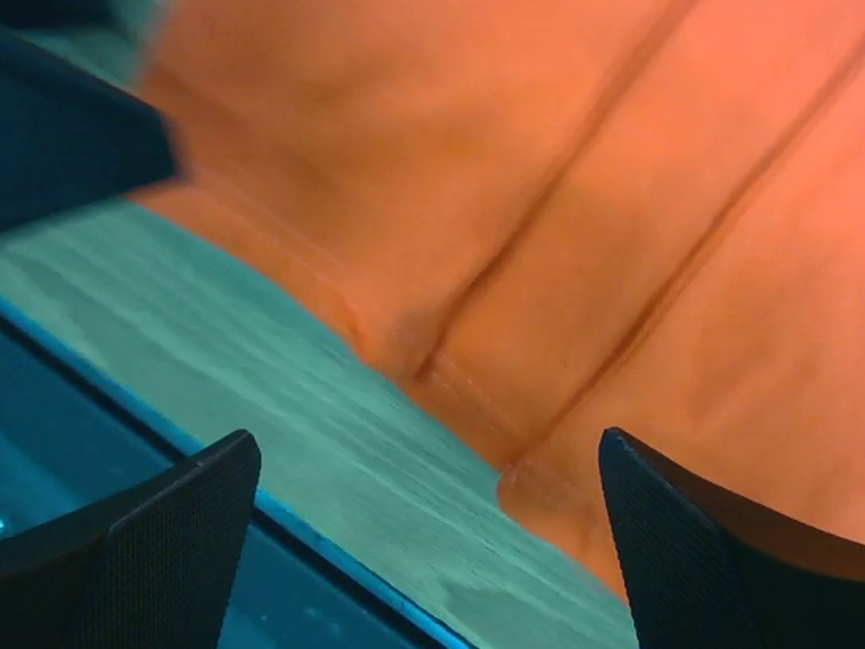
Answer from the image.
Measured from the fingertips, the orange fabric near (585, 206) is 3 in away.
